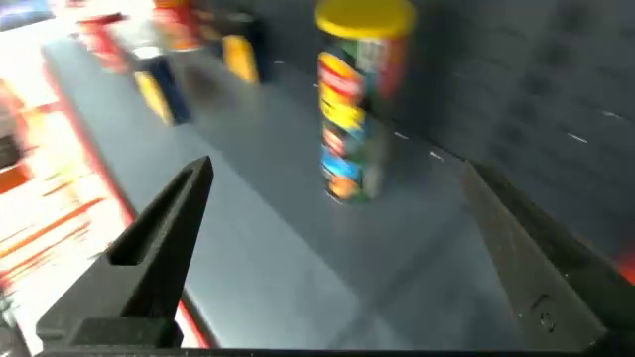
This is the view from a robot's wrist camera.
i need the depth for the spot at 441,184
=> approx. 15 in
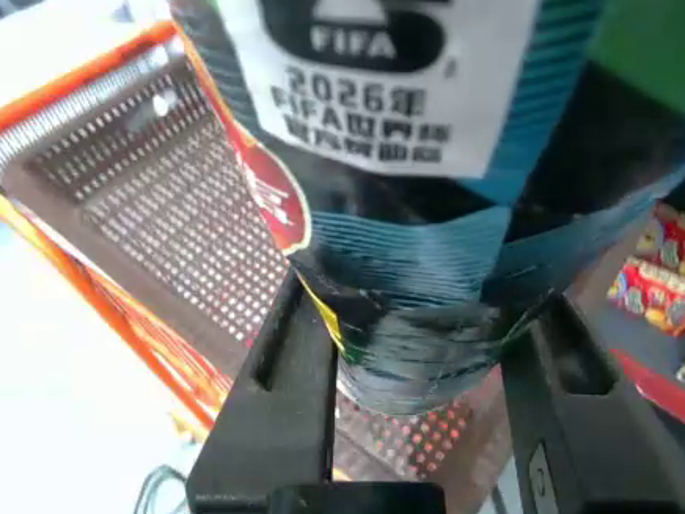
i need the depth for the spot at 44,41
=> approx. 54 in
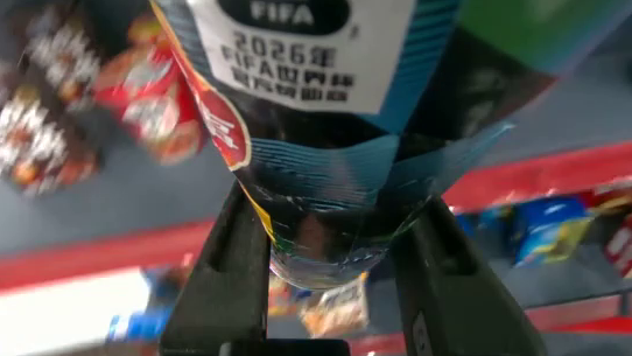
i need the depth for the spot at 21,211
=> approx. 16 in
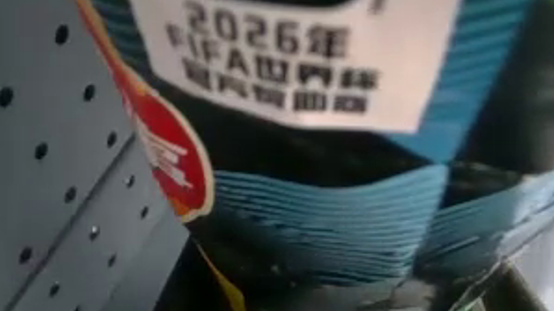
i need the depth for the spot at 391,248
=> approx. 2 in
